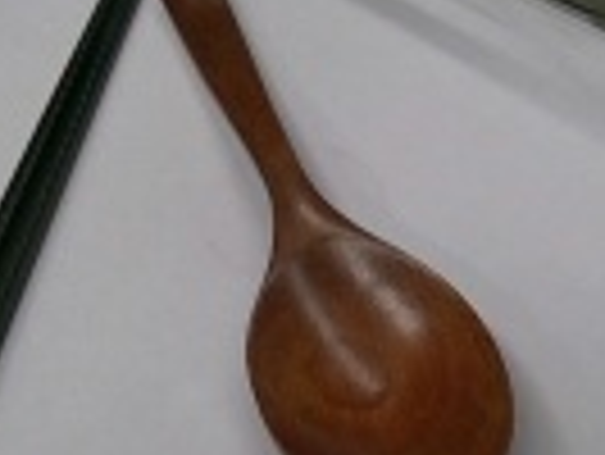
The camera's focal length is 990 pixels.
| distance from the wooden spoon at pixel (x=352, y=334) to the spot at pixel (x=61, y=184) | 9 cm |
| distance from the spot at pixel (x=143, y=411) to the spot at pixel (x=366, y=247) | 5 cm |
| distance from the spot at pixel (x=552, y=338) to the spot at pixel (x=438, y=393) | 3 cm |
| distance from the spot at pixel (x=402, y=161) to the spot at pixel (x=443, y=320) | 6 cm |
